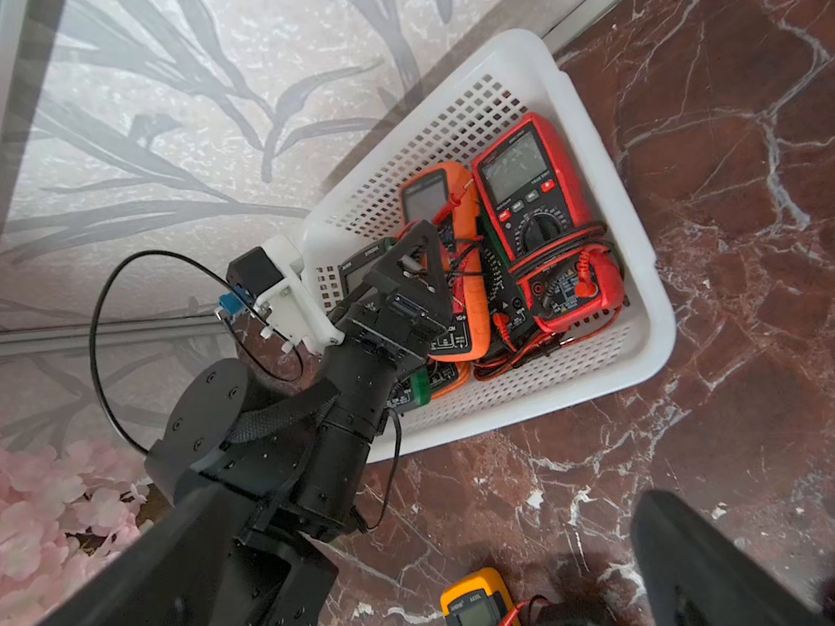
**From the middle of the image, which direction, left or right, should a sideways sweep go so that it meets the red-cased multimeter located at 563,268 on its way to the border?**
Right

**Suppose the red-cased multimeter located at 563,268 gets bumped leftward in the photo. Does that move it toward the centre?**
Yes

